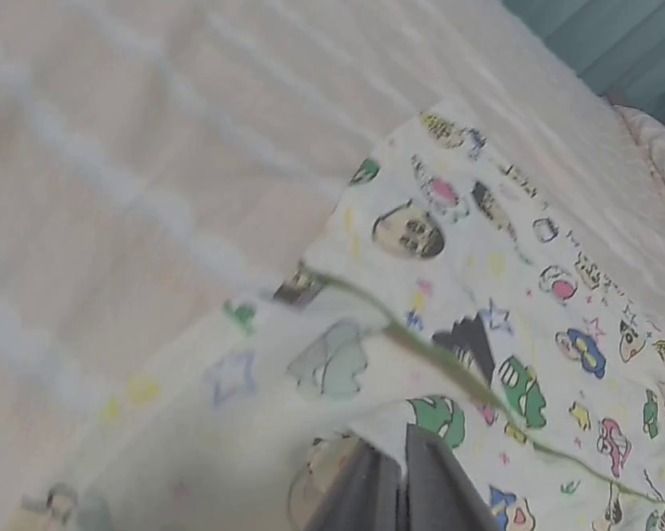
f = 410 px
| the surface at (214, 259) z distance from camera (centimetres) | 18.2 |
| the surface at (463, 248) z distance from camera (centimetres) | 24.8 |
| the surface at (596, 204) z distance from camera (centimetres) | 47.9 |
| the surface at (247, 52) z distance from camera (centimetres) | 26.2 |
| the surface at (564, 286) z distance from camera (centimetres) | 31.6 |
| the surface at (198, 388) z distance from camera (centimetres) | 15.1 |
